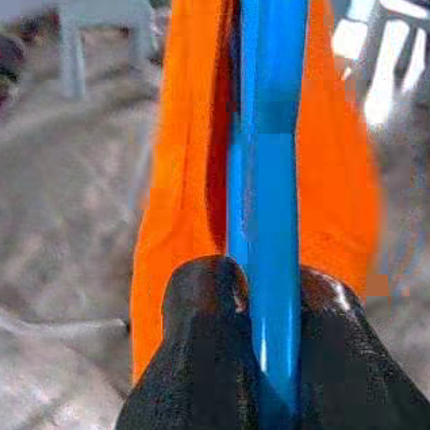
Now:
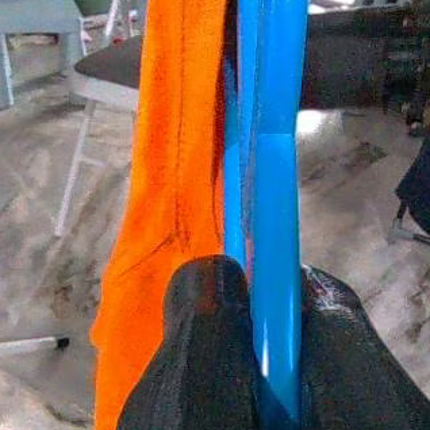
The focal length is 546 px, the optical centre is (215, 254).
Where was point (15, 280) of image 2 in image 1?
[86, 265]
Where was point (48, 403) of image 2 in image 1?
[114, 383]
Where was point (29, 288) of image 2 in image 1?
[99, 272]
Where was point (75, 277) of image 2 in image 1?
hidden
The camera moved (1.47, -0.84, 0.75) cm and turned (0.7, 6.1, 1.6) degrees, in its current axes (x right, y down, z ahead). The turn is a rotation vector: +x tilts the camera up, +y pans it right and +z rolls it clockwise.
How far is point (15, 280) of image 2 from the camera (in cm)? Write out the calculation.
Match in image 1: (86, 265)
Lens distortion: small
Without the rotation = (86, 265) rotated by (-0.7, -6.1, -1.6) degrees = (23, 277)
Disparity in x = 23 − 15 = 8 px, too small to triangulate
Depth ≈ 114.2 cm
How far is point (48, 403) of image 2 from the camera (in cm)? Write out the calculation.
Match in image 1: (114, 383)
Lens distortion: small
Without the rotation = (114, 383) rotated by (-0.7, -6.1, -1.6) degrees = (56, 397)
Disparity in x = 56 − 48 = 8 px, too small to triangulate
Depth ≈ 93.0 cm
